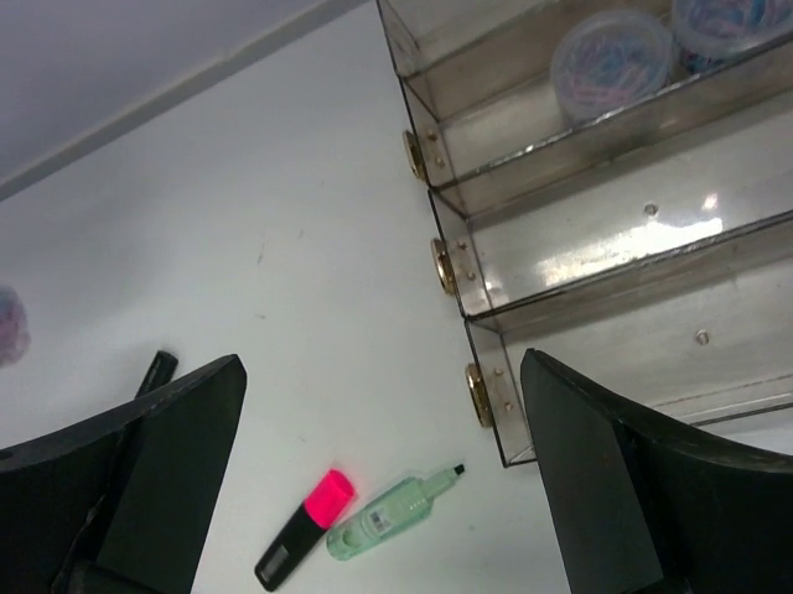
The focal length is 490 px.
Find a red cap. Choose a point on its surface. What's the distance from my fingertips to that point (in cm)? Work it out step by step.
Where the fingertips would meet: at (381, 364), depth ≈ 14.9 cm
Red cap: at (328, 500), depth ≈ 33.5 cm
Ahead = object depth - fingertip depth = 33.5 - 14.9 = 18.6 cm
Right of the fingertips ≈ -4.3 cm
Down from the fingertips ≈ 11.8 cm
Straight-line distance = √(ahead² + right² + down²) = √(18.6² + (-4.3)² + 11.8²) = 22.4 cm
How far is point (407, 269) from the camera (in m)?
0.35
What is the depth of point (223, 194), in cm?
44.5
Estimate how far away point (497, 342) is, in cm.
30.9
